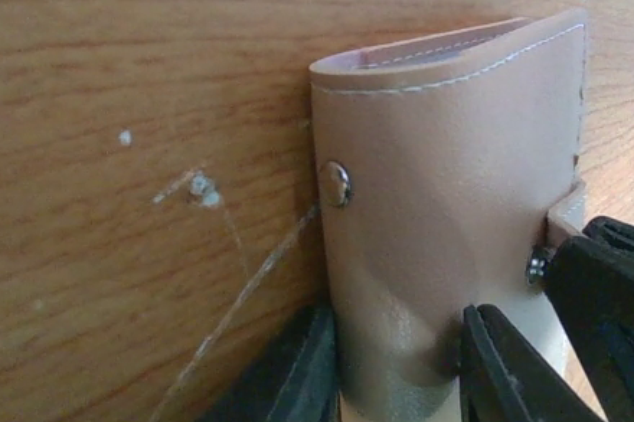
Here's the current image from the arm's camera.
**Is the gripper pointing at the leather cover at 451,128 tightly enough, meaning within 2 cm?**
No.

